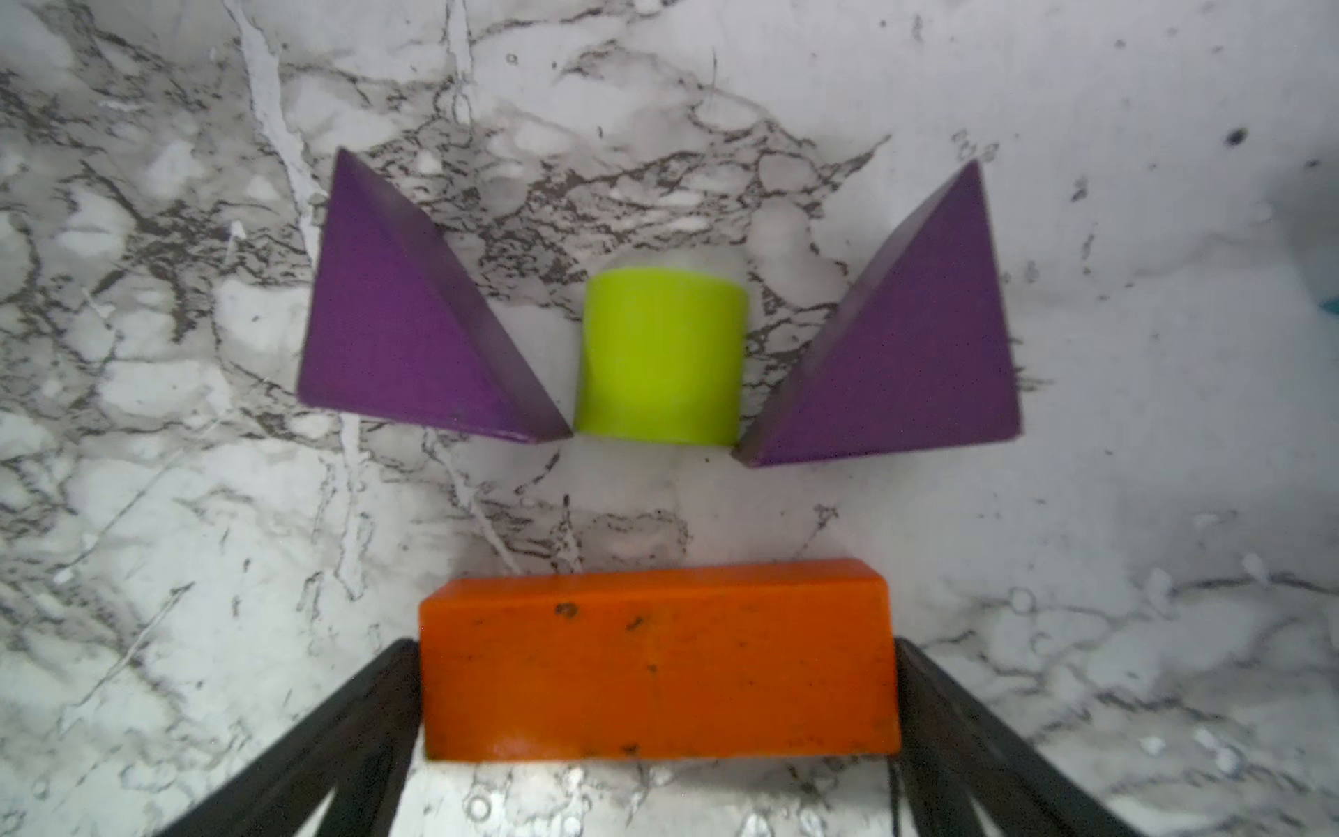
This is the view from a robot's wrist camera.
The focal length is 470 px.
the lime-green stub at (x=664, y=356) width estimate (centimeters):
3.3
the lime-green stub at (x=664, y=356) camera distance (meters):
0.087
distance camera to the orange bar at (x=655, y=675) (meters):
0.086
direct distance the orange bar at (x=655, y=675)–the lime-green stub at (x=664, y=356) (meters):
0.054
